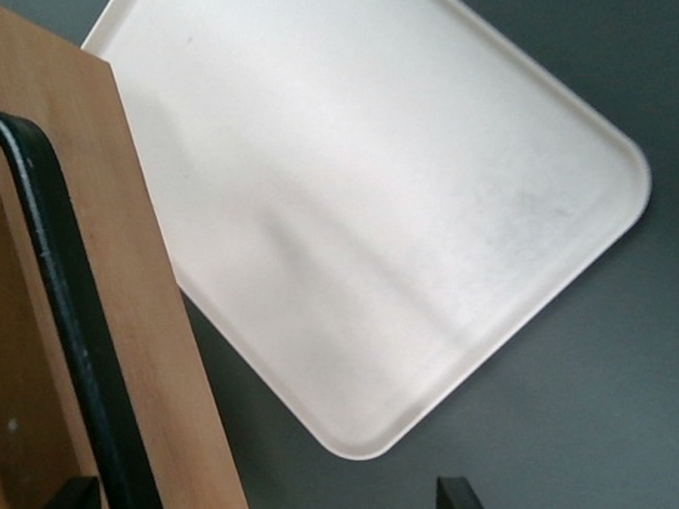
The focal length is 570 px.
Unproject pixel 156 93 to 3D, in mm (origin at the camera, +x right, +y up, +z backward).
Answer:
(-142, 124, -438)

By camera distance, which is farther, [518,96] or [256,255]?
[256,255]

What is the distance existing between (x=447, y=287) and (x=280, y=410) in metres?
0.15

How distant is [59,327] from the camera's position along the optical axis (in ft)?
0.46

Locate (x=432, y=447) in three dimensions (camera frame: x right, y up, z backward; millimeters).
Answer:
(62, -130, -380)

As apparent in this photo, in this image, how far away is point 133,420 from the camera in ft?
0.48

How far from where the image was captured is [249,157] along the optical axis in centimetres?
41.5

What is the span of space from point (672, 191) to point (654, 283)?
5.3 centimetres

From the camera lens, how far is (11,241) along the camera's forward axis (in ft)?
0.55

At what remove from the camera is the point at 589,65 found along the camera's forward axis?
351mm

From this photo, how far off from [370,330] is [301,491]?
0.439 feet

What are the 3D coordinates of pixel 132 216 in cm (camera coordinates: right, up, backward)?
(-8.8, 1.6, -23.8)

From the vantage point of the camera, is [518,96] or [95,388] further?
[518,96]

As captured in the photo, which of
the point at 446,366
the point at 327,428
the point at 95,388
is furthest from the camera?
the point at 327,428

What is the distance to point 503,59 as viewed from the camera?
1.193 ft

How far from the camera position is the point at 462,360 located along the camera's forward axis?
0.37 meters

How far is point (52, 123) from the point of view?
21.3cm

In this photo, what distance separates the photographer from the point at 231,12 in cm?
41.8

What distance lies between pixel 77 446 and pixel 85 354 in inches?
1.66

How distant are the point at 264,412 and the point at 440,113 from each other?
243 mm

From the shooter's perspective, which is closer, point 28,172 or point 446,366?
point 28,172

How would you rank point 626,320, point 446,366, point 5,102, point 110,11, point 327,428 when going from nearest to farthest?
point 5,102 < point 626,320 < point 446,366 < point 327,428 < point 110,11

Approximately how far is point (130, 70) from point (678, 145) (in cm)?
37.9
